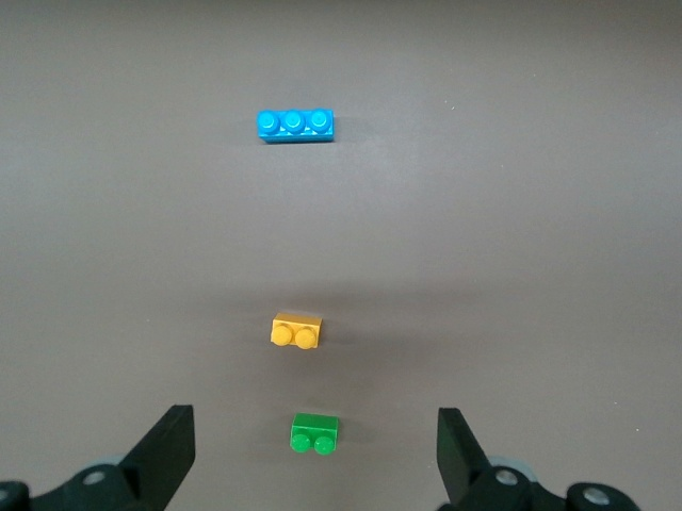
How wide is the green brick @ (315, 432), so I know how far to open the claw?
6.4 cm

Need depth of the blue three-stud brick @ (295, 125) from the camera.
51.0 cm

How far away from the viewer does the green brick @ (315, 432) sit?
56.4 cm

